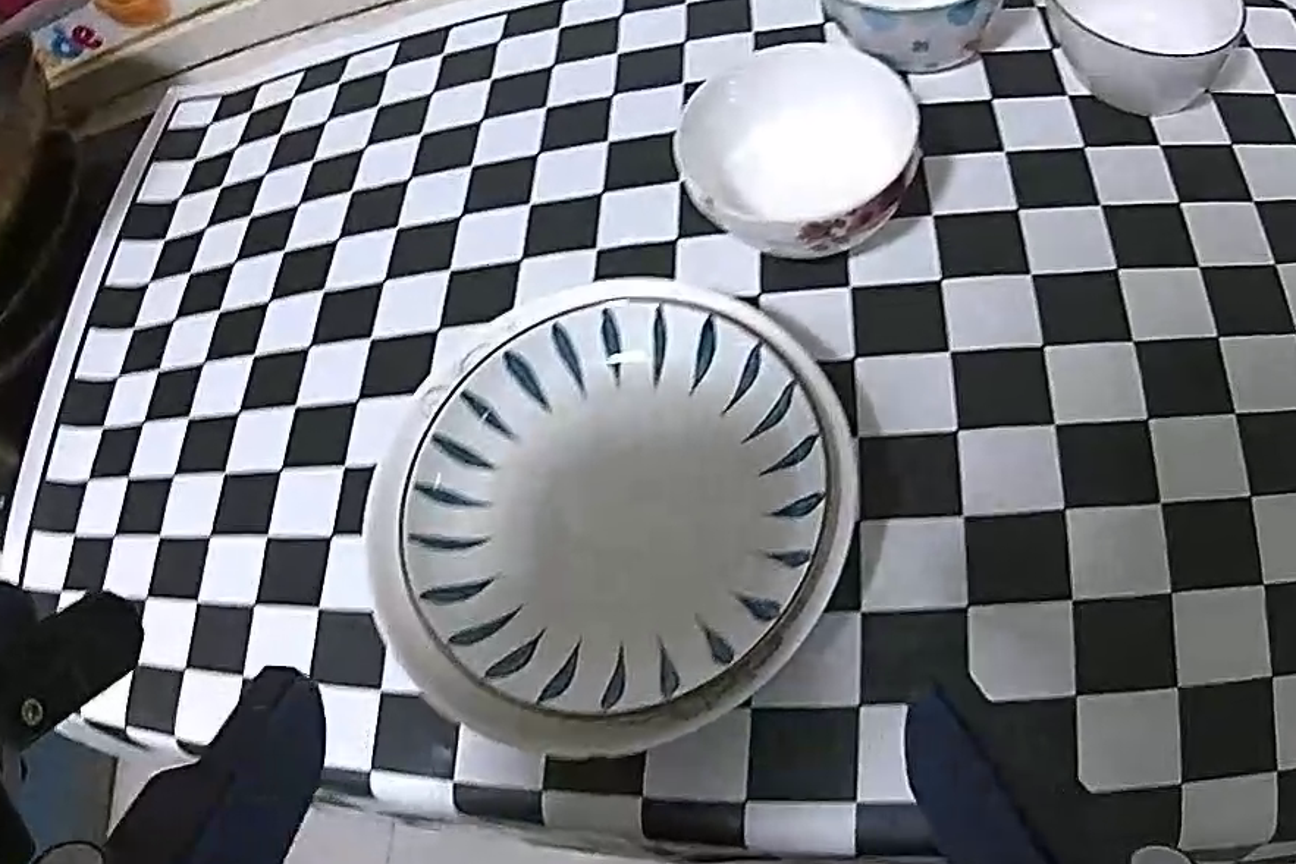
Is the white plate seen at (614,527) small enough across to fit a 10 cm opening?
=> no
How much is the distance from the checkered cloth seen at (1160,387) to the white plate seen at (614,527)?
=> 24.3 cm
